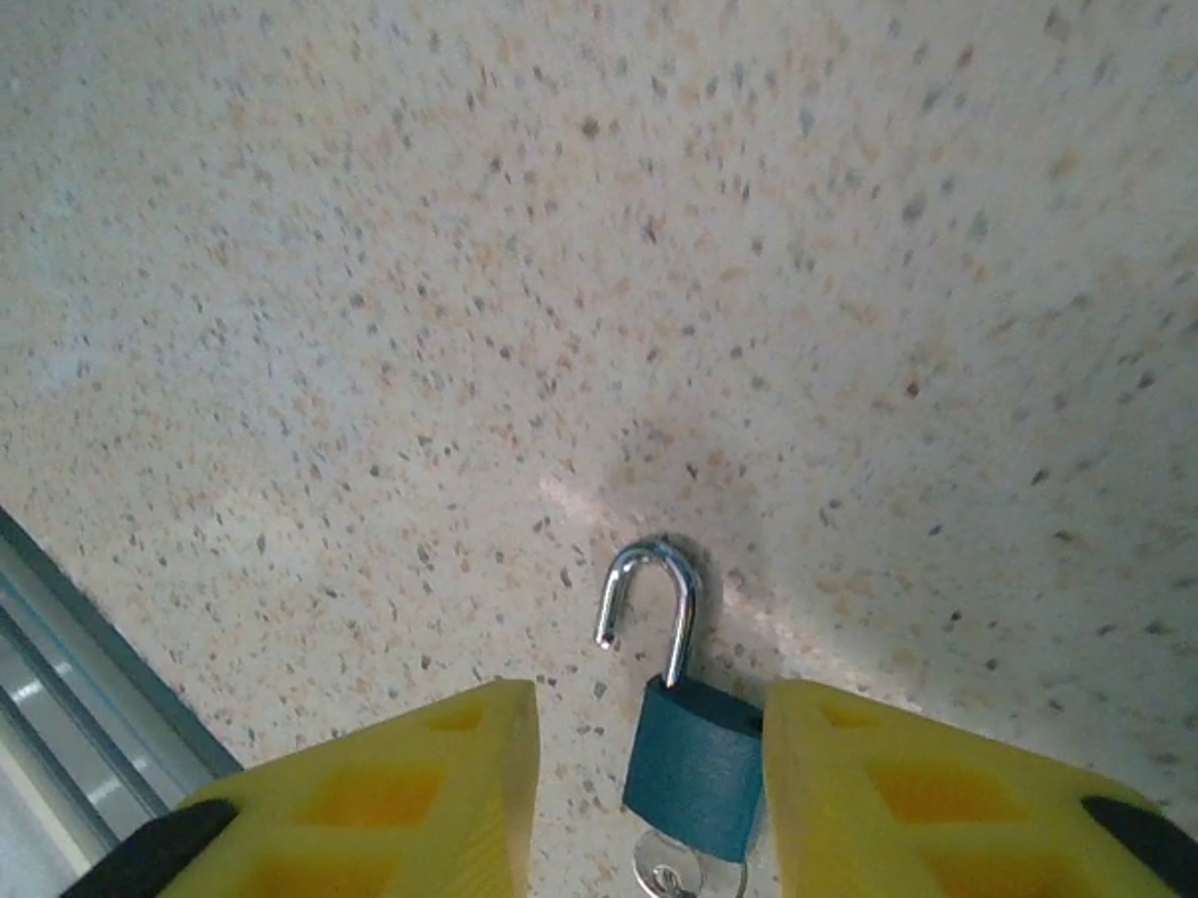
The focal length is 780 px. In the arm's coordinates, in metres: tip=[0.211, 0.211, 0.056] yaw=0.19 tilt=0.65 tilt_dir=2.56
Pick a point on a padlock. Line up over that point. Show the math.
Padlock: pixel (694, 749)
Going straight down, the gripper lands at: (778, 623)
Offset right in the picture ≈ -0.011 m
Offset up in the picture ≈ -0.020 m
Picture right, in the arm's axes = (cos(yaw), sin(yaw)) = (cos(0.19), sin(0.19)) = (0.982, 0.189)
Picture up, in the arm's axes = (-sin(yaw), cos(yaw)) = (-0.189, 0.982)
Move = offset right * picture right + offset up * picture up = -0.011 * (0.982, 0.189) + (-0.020) * (-0.189, 0.982) = (-0.007, -0.022) m
Goal = tip + move = (0.211, 0.211) + (-0.007, -0.022) = (0.204, 0.189) m
Length of the move = sqrt((-0.007)^2 + (-0.022)^2) = 0.023 m
Lined up before moving (within 0.02 m)? 0.023 >= 0.02, so no
